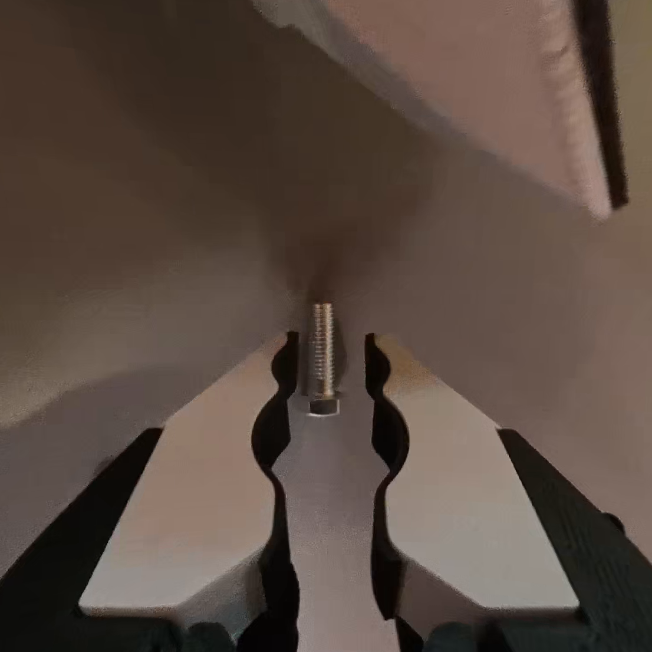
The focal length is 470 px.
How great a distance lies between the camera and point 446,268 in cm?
17.1

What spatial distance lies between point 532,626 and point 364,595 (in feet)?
0.514

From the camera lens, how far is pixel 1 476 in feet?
0.527

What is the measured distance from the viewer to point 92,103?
146 millimetres

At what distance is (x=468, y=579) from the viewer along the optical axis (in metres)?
0.063

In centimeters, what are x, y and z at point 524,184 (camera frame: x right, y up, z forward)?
(6.9, 4.7, 17.0)

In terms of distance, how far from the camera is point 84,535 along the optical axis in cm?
7.1

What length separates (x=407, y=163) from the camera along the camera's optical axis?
16.3cm

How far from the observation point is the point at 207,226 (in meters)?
0.157

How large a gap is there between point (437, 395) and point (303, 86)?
0.346ft

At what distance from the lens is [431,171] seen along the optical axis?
0.539 ft

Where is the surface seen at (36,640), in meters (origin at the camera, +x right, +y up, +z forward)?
(-0.037, -0.040, 0.057)

